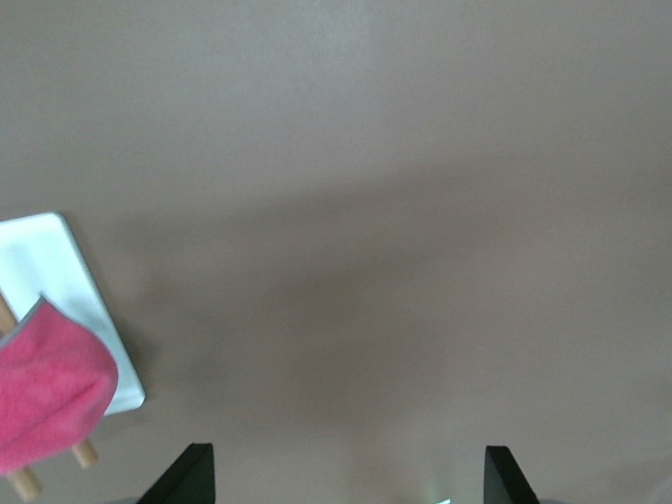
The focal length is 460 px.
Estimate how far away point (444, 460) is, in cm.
64.2
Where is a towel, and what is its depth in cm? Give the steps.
Location: (59, 374)
Opposite edges: (59, 312), (59, 451)
Size in the image = 451 − 312 = 139 px
True size ≈ 13.0 cm
Depth = focal length × true size / size in the image = 460 × 13.0 / 139 = 43.0 cm
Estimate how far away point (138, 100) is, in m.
0.44
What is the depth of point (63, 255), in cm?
47.1
